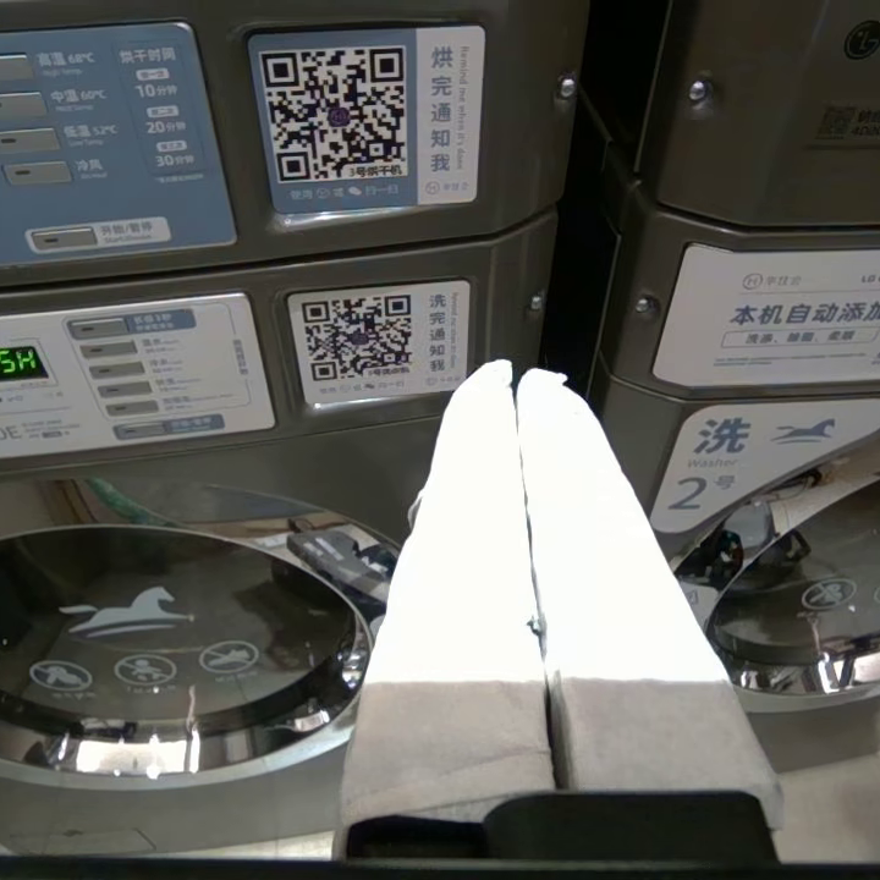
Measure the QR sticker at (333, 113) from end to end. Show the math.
True span ≈ 6.3 cm
Edges: (268, 117), (408, 110)
Apparent span = √((408 - 268)² + (117 - 110)²) = 140 px
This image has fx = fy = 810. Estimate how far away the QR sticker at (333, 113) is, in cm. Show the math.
Depth = focal length × true span / apparent span = 810 × 6.3 / 140 = 36.5 cm
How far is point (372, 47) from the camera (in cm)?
33.9
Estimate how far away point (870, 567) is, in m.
0.767
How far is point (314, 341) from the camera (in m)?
0.460
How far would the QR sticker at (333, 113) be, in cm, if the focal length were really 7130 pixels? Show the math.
Depth = focal length × true span / apparent span = 7130 × 6.3 / 140 = 320.9 cm
